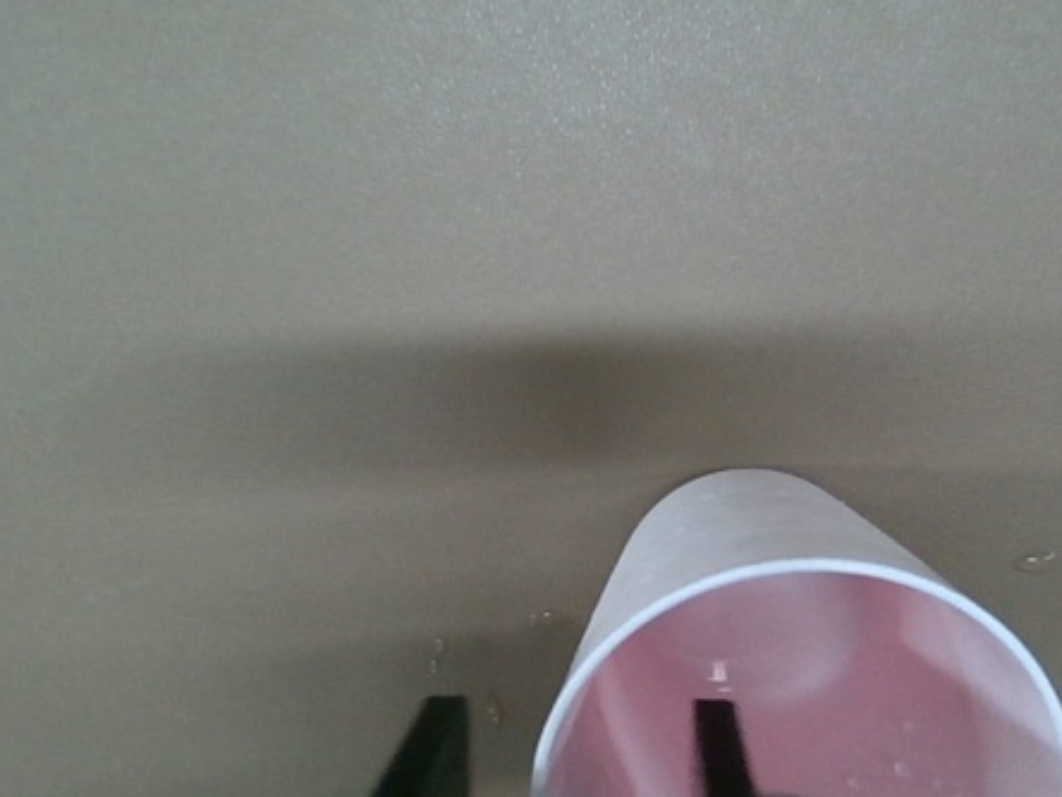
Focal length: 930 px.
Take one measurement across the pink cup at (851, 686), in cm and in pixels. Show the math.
Actual size ≈ 7.6 cm
Edges: (539, 749), (1027, 652)
Size in pixels = √((1027 − 539)² + (749 − 652)²) = 498 px
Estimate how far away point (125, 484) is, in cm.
20.7
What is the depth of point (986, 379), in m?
0.202
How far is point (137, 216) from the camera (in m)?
0.194
